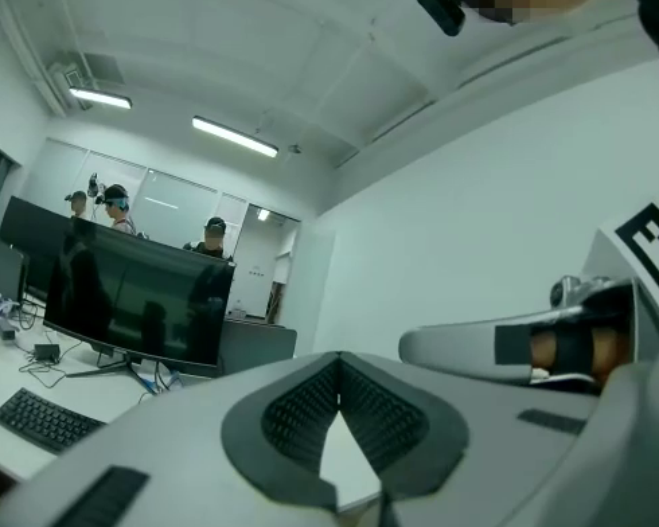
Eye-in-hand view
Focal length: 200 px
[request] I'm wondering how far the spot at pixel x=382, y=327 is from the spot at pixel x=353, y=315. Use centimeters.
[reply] They're about 41 cm apart.
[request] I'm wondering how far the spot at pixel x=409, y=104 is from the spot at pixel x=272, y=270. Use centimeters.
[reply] They're about 314 cm apart.
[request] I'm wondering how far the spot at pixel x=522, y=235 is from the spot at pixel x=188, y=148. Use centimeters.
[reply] They're about 392 cm apart.
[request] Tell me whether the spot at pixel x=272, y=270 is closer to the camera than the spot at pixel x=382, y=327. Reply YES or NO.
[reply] NO
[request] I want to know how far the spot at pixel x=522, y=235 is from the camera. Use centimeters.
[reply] About 81 cm from the camera.
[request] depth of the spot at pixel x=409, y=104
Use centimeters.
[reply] Close to 198 cm.
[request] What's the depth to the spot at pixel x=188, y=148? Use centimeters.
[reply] The depth is 249 cm.
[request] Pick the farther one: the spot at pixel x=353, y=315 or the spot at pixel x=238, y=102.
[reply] The spot at pixel x=238, y=102 is the farther one.
